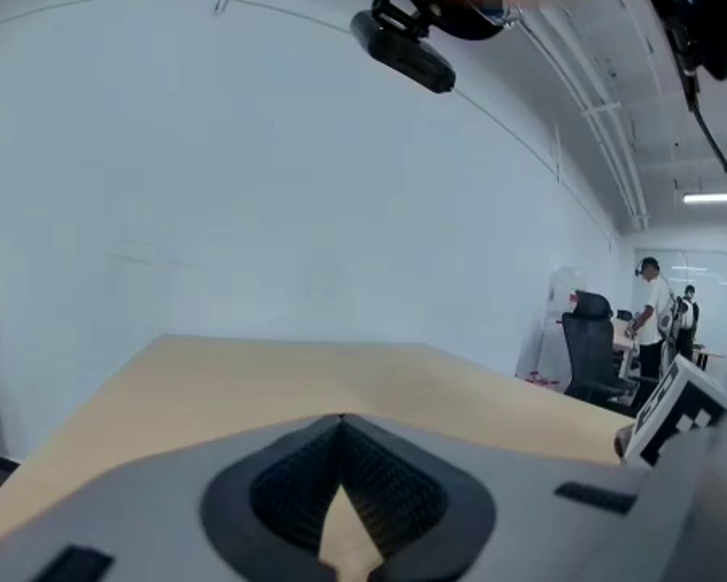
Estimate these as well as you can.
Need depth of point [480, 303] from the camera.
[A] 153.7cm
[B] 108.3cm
[B]
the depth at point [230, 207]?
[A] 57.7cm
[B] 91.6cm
[A]
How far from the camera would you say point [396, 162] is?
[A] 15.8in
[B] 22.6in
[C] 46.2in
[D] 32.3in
[D]
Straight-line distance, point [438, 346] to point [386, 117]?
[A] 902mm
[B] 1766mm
[A]
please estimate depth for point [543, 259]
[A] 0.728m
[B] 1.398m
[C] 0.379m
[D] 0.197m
[B]
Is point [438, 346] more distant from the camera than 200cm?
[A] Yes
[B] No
[B]
